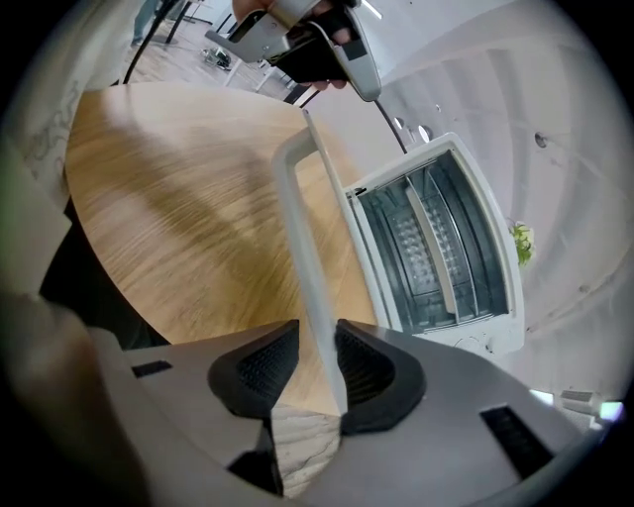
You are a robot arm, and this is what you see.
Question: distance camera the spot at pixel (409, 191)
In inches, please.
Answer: The camera sees the spot at pixel (409, 191) at a depth of 10.4 inches.

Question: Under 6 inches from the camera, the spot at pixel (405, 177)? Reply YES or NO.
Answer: NO

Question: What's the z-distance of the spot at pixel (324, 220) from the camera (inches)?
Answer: The image puts the spot at pixel (324, 220) at a depth of 9.7 inches.

